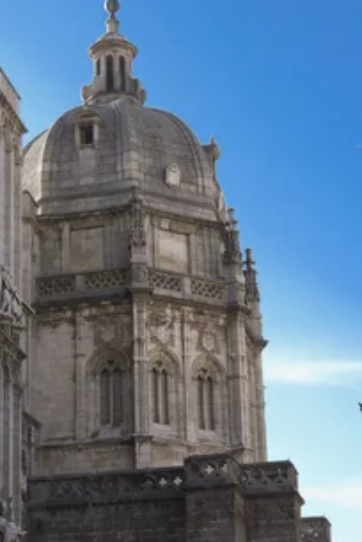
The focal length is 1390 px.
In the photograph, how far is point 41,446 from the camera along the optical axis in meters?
38.0

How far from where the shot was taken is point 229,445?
3976 centimetres

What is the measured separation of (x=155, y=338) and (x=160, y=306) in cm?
100

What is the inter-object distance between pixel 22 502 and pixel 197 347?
48.9 feet

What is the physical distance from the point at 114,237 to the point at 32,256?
8.18 ft

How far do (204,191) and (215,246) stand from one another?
213 cm

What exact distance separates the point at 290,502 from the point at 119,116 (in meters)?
21.3

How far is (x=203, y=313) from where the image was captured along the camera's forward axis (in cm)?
4047

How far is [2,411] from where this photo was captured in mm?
24731

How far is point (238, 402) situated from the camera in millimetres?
39977

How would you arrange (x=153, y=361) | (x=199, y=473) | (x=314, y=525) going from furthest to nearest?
(x=153, y=361) > (x=314, y=525) > (x=199, y=473)

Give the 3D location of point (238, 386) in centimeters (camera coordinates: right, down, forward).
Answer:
(166, 332, 4012)

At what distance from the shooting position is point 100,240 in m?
40.9

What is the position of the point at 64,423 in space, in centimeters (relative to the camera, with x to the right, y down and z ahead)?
(-322, 423, 3838)

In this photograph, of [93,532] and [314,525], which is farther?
[314,525]

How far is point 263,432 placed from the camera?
1643 inches

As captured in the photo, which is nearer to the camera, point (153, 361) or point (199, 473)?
point (199, 473)

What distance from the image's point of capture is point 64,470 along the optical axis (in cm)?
3792

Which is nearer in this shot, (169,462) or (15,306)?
(15,306)

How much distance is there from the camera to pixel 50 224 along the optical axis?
41199 mm

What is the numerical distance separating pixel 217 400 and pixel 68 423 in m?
4.57

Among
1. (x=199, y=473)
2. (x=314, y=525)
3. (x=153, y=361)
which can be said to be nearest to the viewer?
(x=199, y=473)

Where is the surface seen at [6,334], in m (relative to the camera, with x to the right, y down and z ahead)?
(-3.16, 1.15, 25.02)
